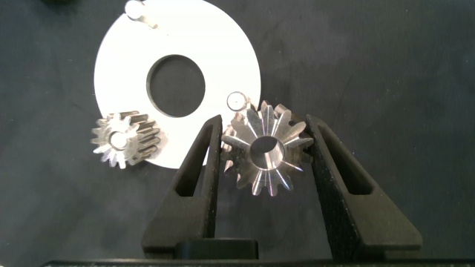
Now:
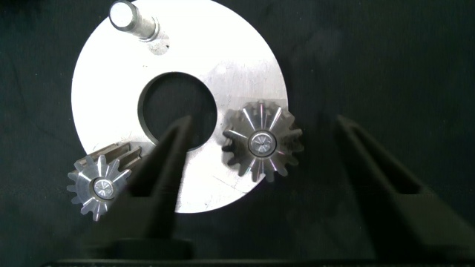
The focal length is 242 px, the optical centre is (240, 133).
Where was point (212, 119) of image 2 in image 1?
[201, 93]
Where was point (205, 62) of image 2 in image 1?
[197, 46]
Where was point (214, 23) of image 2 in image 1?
[203, 16]
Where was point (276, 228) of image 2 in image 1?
hidden
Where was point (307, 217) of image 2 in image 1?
hidden
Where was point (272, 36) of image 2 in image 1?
[248, 26]
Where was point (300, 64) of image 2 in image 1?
[270, 47]
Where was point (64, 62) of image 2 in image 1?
[91, 50]
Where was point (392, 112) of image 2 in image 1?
[345, 83]
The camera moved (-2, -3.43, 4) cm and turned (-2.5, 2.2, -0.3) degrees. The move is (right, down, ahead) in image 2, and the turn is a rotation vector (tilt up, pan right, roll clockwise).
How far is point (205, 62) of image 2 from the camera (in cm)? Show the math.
In image 1: (197, 46)
Lens distortion: small
Corrected for the turn = (197, 46) rotated by (2.5, -2.2, 0.3) degrees = (187, 33)
Disparity in y = 33 - 62 = -29 px
Pixels from centre = 33 - 133 = -100 px
Depth = (focal length × move down - pixels from centre × move ahead) / disparity = (242 × (-3.43) - (-100) × 4) / (-29) = (-830.06 - (-400)) / (-29) = -430.06 / (-29) = 14.8 cm
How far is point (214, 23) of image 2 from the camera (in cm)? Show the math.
In image 1: (203, 16)
Lens distortion: small
Corrected for the turn = (203, 16) rotated by (2.5, -2.2, 0.3) degrees = (193, 2)
Disparity in x = 193 - 214 = -21 px
Pixels from centre = 193 - 240 = -47 px
Depth = (focal length × move right - pixels from centre × move ahead) / disparity = (242 × (-2) - (-47) × 4) / (-21) = (-484 - (-188)) / (-21) = -296 / (-21) = 14.1 cm
